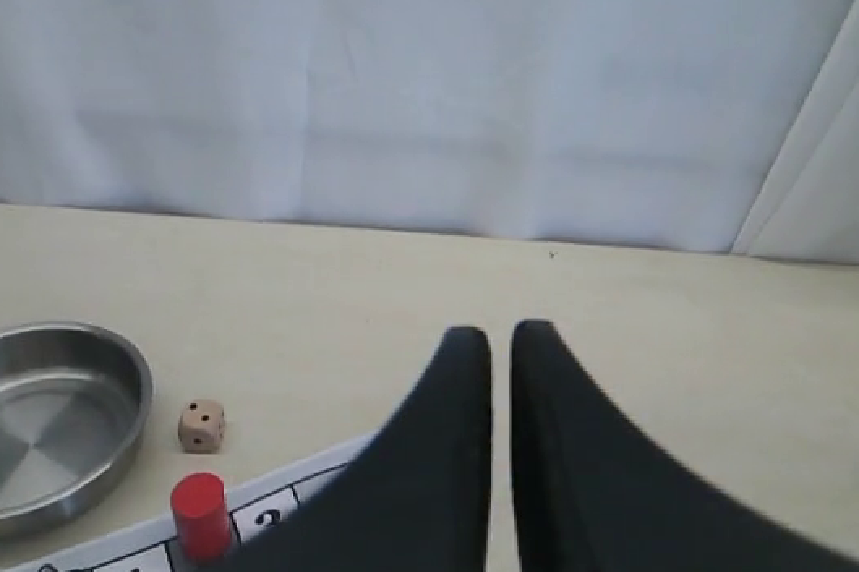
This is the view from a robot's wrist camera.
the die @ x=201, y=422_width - 3.3 centimetres.
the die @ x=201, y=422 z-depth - 61.3 centimetres.
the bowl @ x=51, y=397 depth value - 65.1 centimetres.
